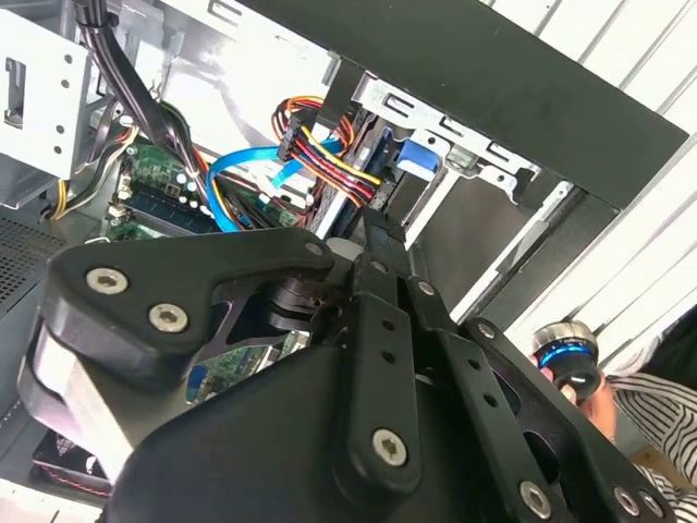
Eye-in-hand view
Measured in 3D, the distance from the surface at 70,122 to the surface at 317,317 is 15 cm.
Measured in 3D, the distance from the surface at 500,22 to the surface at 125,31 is 22 cm.
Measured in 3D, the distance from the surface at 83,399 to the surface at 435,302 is 9 cm.
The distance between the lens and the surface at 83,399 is 7 cm.
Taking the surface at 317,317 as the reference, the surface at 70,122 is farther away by 7 cm.
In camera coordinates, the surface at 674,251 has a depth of 39 cm.
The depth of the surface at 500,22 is 14 cm.
